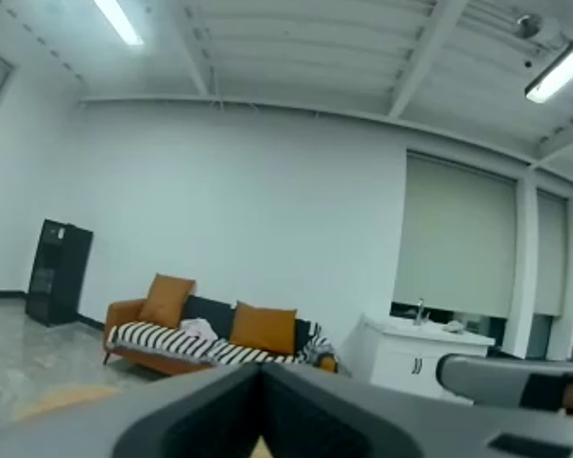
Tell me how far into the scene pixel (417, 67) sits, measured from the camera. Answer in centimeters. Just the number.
178.3
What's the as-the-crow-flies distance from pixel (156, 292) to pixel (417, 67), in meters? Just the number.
2.878
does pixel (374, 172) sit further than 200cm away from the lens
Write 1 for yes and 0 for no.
1
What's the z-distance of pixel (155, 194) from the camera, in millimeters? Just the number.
2494
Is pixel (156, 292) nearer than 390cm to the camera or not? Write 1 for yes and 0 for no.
1
